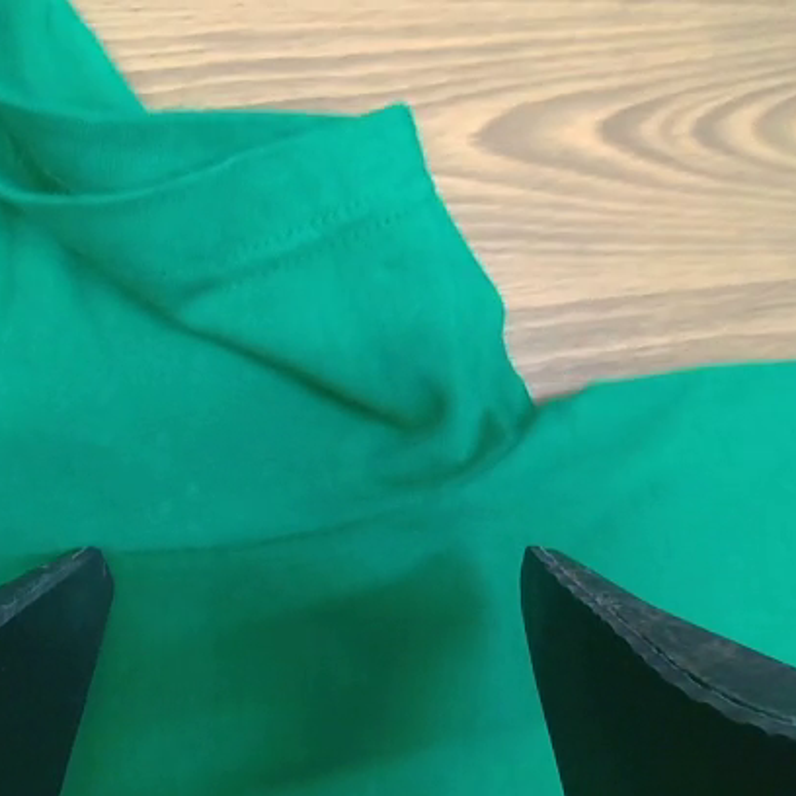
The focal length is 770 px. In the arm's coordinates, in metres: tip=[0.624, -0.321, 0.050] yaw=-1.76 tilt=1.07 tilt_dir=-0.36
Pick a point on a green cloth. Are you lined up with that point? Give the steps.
Green cloth: pixel (36, 317)
Spot straight below the gripper: (293, 565)
Error right in the picture: about -0.054 m
Error up in the picture: about 0.048 m
Picture right, in the arm's axes = (cos(yaw), sin(yaw)) = (cos(-1.76), sin(-1.76)) = (-0.188, -0.982)
Picture up, in the arm's axes = (-sin(yaw), cos(yaw)) = (0.982, -0.188)
Move = error right * picture right + error up * picture up = -0.054 * (-0.188, -0.982) + 0.048 * (0.982, -0.188) = (0.057, 0.044) m
Target = tip + move = (0.624, -0.321) + (0.057, 0.044) = (0.681, -0.277) m
Distance to move = sqrt(0.057^2 + 0.044^2) = 0.072 m
Lined up (within 0.02 m)? 0.072 >= 0.02, so no
